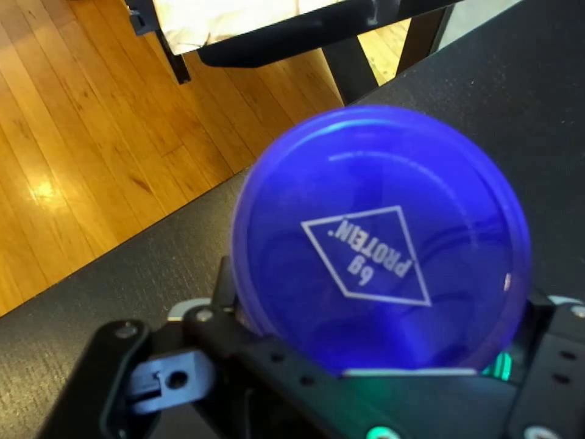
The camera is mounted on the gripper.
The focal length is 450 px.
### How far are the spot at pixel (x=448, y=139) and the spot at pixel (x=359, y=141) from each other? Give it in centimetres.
Best guess: 2.8 centimetres.

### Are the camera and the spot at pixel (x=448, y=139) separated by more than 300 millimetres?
no

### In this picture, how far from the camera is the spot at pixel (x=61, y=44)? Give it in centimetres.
I'd say 114.8 centimetres.

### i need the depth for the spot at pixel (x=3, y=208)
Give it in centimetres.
Around 102.6 centimetres.

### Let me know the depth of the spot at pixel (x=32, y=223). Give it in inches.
Roughly 39.9 inches from the viewpoint.

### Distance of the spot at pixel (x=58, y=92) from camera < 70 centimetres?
no

